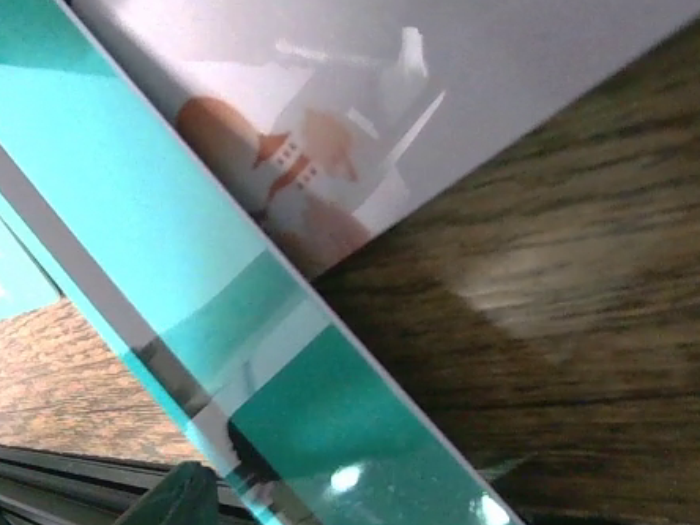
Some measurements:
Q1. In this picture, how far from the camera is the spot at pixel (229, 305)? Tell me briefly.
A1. Roughly 6.6 cm.

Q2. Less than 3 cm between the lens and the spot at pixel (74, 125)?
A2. No

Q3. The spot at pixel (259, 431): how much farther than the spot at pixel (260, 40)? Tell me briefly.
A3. Roughly 2.3 cm farther from the camera.

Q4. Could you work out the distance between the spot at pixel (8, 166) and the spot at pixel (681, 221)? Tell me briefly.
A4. The distance is about 8.1 cm.

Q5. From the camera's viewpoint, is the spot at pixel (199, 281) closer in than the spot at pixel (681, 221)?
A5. No

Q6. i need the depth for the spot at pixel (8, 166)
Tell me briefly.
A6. Looks like 8.2 cm.

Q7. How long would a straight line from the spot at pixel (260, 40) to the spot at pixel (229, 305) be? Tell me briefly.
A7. ~2.8 cm

